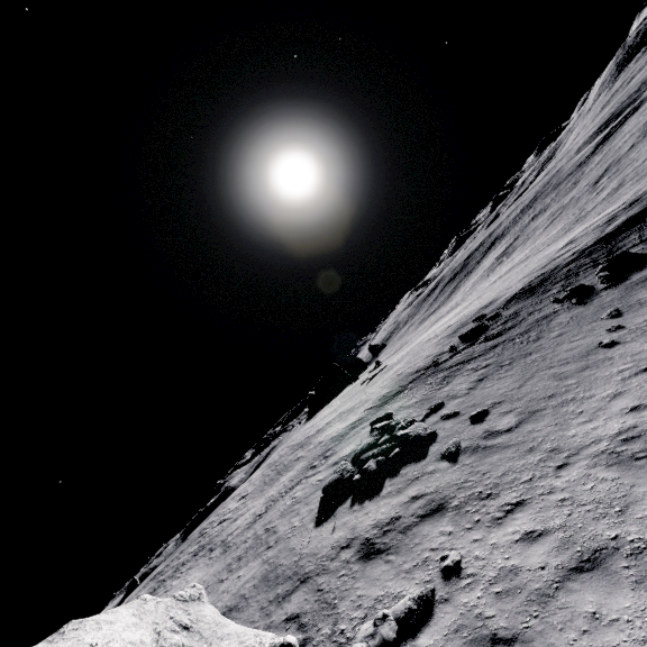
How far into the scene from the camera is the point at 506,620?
5.41 m

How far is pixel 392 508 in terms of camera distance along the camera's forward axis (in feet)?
34.9

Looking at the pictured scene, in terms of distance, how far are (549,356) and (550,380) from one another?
227 cm

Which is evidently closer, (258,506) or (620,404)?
(620,404)

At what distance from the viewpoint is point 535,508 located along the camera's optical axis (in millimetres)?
7144

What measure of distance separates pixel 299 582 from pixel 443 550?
4.50 m

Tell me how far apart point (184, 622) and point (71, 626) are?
72.0 inches

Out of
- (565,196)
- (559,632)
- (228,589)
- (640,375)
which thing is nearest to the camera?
(559,632)

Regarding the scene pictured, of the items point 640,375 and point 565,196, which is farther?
point 565,196

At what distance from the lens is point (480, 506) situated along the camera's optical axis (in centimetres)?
831

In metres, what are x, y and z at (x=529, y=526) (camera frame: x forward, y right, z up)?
(6.80, 3.91, -3.83)

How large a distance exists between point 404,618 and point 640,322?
12.1 metres

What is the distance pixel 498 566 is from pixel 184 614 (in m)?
5.98

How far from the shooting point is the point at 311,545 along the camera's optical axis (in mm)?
11467

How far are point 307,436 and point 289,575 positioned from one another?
75.3 ft

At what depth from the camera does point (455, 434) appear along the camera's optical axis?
496 inches

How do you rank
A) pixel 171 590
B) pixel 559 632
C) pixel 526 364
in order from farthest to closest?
pixel 171 590
pixel 526 364
pixel 559 632

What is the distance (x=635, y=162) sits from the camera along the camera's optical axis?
3734cm

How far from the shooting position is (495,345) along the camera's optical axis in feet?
63.4

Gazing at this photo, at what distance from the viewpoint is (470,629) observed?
564 centimetres

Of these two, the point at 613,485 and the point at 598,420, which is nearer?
the point at 613,485

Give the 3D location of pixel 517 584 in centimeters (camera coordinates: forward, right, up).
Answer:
(583, 313, -420)

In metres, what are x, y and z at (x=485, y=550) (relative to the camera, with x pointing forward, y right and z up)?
(6.91, 3.11, -4.33)
